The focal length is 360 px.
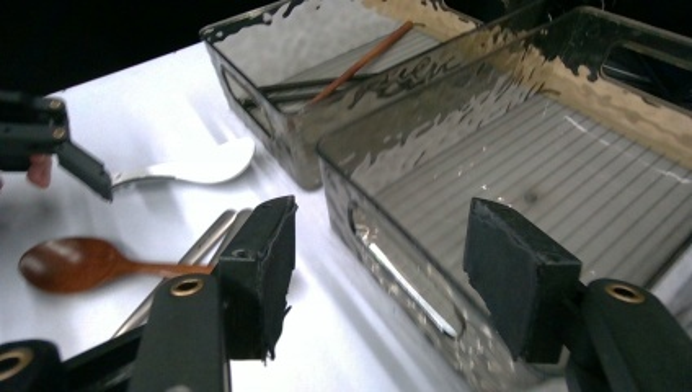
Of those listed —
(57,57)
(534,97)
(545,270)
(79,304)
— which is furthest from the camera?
(57,57)

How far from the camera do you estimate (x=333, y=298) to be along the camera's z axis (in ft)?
0.719

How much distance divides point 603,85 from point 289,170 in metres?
0.269

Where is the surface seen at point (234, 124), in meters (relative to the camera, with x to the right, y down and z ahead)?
(-0.105, -0.067, 0.335)

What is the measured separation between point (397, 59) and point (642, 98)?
0.720 feet

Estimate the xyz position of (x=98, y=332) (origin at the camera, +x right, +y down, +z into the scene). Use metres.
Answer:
(-0.151, 0.084, 0.216)

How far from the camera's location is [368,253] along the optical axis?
0.210 metres

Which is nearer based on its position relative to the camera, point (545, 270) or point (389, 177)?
point (545, 270)

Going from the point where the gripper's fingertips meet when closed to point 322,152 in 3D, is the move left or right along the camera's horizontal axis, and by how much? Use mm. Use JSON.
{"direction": "left", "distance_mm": 21}

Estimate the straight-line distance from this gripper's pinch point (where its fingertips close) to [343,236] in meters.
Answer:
0.123

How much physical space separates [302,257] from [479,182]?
143mm

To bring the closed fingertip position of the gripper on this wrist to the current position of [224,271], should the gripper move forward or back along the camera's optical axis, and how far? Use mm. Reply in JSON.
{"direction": "back", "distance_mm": 45}

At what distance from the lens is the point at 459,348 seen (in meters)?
0.167

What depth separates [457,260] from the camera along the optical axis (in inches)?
8.99

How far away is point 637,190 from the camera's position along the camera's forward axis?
25.3cm

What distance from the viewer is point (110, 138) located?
0.335 metres

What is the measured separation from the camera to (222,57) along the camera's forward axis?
0.267m

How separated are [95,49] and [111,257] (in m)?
0.345

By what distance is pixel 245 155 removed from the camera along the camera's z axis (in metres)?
0.283

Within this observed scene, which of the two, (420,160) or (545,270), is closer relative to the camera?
(545,270)

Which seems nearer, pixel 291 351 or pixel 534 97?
pixel 291 351

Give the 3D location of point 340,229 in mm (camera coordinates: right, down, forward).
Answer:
(-4, 22, 232)

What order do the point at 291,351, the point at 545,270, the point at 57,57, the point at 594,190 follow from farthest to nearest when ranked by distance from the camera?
1. the point at 57,57
2. the point at 594,190
3. the point at 291,351
4. the point at 545,270

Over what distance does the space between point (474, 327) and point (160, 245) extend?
0.216 m

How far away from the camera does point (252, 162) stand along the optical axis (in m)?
0.301

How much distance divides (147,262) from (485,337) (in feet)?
0.671

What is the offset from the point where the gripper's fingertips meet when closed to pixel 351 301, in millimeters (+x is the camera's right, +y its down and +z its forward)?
(-5, 58, 105)
